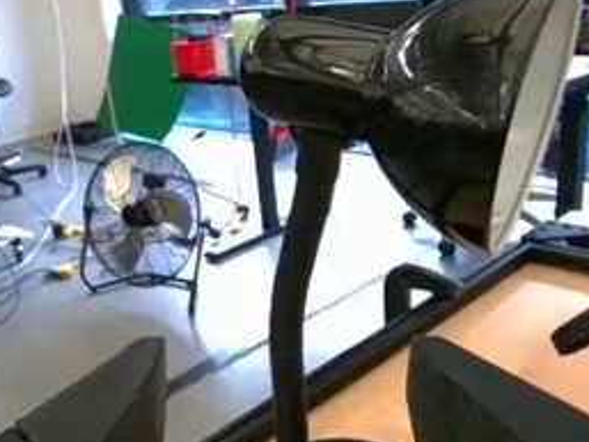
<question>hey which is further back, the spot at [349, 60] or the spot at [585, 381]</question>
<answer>It's the spot at [585, 381].</answer>
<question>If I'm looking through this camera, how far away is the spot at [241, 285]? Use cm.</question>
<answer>It's about 291.3 centimeters away.</answer>
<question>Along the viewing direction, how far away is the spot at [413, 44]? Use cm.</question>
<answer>Looks like 34.7 centimeters.</answer>
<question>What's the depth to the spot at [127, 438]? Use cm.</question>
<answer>The spot at [127, 438] sits about 8.2 centimeters away.</answer>
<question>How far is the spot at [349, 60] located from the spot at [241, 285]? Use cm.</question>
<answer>Estimated: 257.7 centimeters.</answer>
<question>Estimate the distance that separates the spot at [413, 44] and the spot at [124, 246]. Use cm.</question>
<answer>Somewhere around 263.7 centimeters.</answer>
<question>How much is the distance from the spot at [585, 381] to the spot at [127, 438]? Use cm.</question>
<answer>I'd say 61.9 centimeters.</answer>
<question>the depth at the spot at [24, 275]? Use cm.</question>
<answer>311.7 centimeters or so.</answer>
